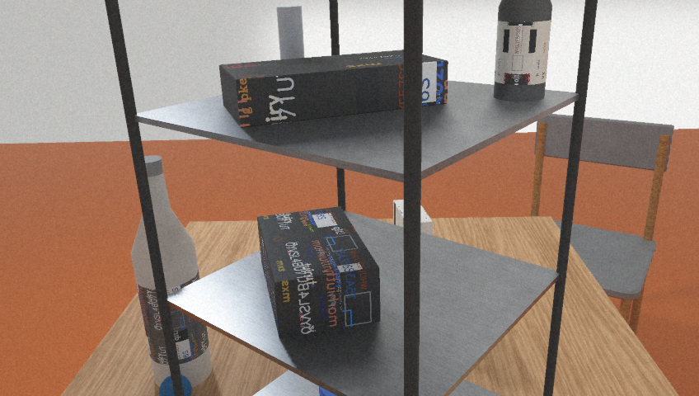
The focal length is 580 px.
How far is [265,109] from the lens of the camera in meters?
0.47

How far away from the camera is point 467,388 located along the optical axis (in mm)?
728

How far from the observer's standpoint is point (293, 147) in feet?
1.33

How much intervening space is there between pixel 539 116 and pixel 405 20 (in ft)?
0.70

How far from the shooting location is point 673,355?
6.883 ft

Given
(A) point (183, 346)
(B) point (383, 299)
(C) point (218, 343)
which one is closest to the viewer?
(B) point (383, 299)

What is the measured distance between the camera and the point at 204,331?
75.6cm

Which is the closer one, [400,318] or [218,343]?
[400,318]

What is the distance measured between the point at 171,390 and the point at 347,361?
32.1 centimetres

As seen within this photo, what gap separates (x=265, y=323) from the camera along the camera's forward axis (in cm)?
54.1

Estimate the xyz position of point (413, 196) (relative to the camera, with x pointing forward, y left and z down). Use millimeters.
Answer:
(341, -37, -1)

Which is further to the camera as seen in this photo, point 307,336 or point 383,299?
point 383,299

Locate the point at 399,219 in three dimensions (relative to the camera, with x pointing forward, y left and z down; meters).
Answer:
(0.859, -0.074, 0.031)

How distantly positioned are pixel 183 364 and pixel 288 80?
1.453ft

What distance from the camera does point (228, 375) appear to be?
0.78 meters

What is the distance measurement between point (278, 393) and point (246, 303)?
8.31 inches

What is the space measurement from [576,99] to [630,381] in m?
0.41

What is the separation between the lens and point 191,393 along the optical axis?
74.5cm

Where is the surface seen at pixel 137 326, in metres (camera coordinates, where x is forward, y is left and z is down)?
(0.895, 0.327, 0.197)

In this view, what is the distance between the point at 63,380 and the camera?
2085 mm

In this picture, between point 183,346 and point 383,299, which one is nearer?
point 383,299

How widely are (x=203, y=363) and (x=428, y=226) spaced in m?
0.35

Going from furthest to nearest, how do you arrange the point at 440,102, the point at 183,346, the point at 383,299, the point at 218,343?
the point at 218,343 → the point at 183,346 → the point at 383,299 → the point at 440,102
